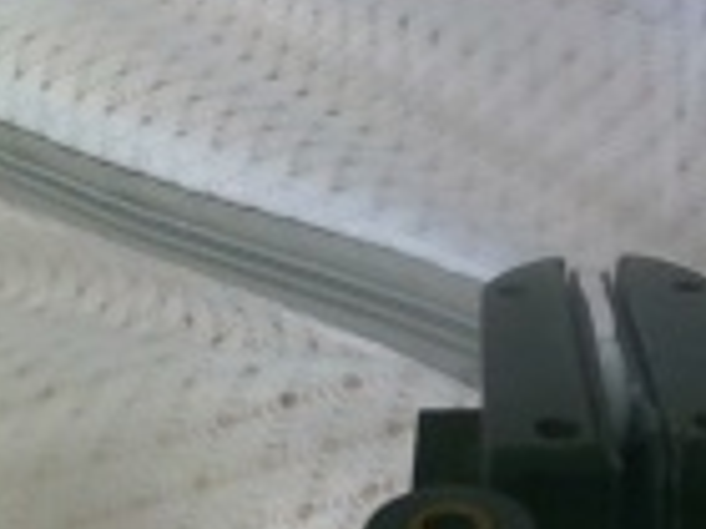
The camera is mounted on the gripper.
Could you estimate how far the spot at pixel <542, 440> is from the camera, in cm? Approximately 7.5 centimetres
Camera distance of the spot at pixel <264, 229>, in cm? Approximately 17.4 centimetres
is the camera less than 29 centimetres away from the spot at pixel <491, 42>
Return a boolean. True
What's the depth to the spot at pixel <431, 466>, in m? Approximately 0.084 metres
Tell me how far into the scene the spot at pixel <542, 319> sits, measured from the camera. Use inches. Approximately 3.7 inches
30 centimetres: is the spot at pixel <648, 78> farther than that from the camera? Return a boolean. False
